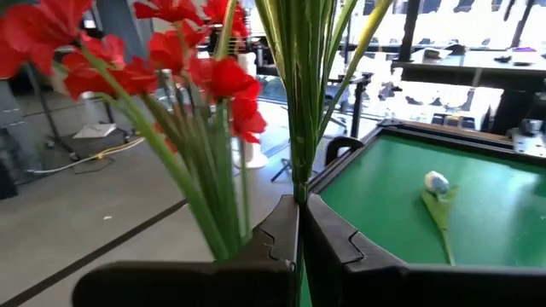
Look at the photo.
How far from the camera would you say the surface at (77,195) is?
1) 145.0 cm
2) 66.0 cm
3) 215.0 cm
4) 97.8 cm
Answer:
3
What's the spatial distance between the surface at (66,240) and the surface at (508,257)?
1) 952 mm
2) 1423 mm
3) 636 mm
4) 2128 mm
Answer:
4
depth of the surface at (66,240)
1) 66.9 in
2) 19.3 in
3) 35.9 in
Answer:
1
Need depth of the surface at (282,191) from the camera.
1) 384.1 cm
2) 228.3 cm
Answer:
2
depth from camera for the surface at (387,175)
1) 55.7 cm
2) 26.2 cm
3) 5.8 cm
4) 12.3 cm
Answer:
1
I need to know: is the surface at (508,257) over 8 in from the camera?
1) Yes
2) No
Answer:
1
